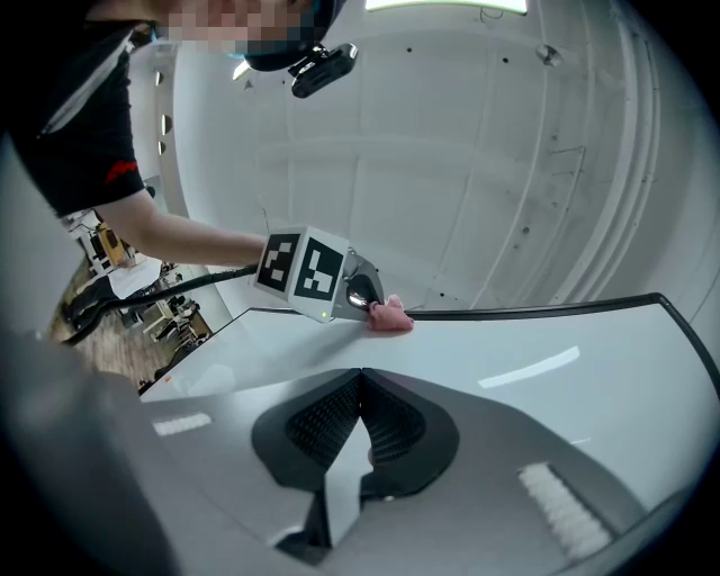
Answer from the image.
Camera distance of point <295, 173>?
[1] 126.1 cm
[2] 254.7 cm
2
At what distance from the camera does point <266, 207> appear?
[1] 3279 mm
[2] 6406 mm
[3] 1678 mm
1
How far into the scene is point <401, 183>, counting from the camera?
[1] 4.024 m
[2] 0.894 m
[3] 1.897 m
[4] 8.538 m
3
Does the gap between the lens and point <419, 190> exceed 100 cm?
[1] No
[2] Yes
2
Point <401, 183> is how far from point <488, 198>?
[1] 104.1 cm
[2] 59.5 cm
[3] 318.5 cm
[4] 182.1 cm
1
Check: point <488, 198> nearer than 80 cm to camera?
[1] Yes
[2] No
2
